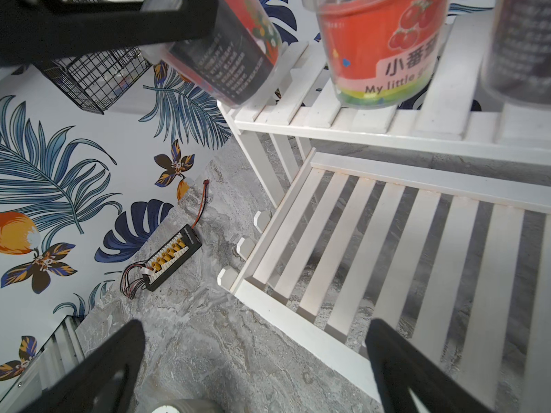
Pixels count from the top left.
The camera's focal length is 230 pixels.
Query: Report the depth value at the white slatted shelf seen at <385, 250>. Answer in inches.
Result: 10.1
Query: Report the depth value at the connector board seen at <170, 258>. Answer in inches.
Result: 19.2
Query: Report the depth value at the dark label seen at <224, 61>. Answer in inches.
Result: 5.0
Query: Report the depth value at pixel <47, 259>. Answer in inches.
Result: 18.0
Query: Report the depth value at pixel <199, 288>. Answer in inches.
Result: 17.3
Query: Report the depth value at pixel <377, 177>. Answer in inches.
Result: 11.5
